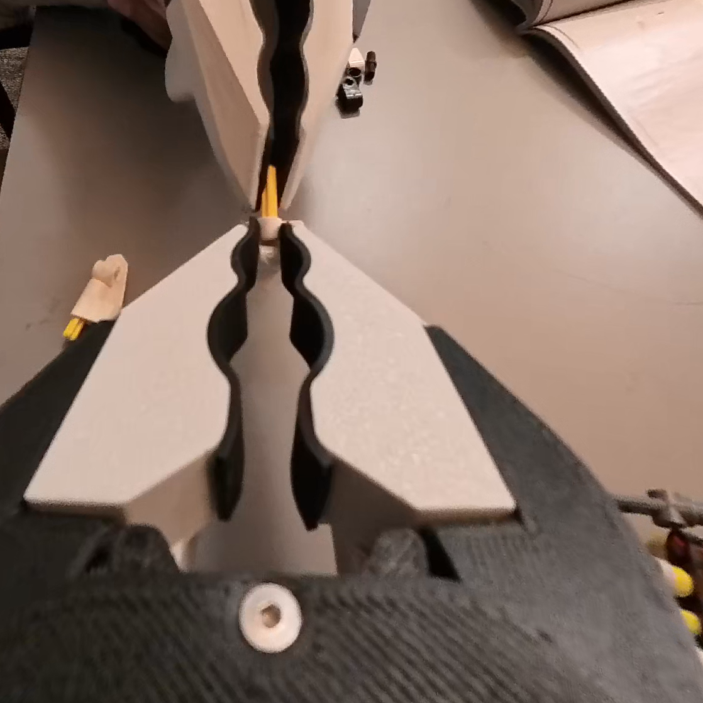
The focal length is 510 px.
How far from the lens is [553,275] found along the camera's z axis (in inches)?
8.53

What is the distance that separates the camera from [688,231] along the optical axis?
239mm

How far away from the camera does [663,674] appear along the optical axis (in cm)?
6.1

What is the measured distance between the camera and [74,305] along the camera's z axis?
0.17 m

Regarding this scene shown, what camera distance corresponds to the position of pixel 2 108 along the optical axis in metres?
0.61

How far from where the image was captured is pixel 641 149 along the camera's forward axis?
254 mm

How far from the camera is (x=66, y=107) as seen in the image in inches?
7.75

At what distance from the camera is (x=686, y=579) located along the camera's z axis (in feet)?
0.47

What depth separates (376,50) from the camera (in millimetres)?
247
